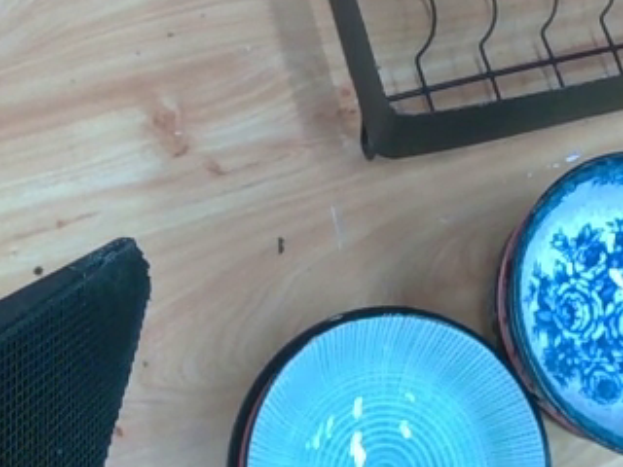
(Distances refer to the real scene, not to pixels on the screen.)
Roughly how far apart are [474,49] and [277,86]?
110 mm

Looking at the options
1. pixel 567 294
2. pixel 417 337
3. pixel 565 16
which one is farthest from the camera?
pixel 565 16

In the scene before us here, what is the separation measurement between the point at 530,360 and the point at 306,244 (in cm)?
13.8

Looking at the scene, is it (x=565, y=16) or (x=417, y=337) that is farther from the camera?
(x=565, y=16)

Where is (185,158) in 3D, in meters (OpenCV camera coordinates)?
(-0.061, -0.038, 0.422)

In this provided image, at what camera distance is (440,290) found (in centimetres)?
41.1

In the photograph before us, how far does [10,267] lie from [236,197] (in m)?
0.107

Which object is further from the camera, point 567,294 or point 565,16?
point 565,16

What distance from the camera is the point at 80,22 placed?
1.437 ft

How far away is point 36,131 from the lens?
0.421 meters

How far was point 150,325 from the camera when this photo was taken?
1.311ft

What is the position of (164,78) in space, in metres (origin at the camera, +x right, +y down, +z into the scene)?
(-0.074, -0.079, 0.432)

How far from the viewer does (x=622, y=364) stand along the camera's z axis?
355 mm

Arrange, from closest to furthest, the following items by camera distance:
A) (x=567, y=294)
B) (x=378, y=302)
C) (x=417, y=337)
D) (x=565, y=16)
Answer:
(x=417, y=337) < (x=567, y=294) < (x=378, y=302) < (x=565, y=16)

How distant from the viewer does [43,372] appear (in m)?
0.112

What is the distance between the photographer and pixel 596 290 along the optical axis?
363 mm

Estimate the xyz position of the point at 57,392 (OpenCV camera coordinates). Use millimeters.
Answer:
(-33, 20, 116)

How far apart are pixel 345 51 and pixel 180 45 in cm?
8.9

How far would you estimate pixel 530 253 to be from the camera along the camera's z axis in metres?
0.341

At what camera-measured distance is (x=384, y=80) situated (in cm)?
43.9

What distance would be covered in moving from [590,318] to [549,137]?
0.116 metres

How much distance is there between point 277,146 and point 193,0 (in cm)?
9.4

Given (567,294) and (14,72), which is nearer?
(567,294)
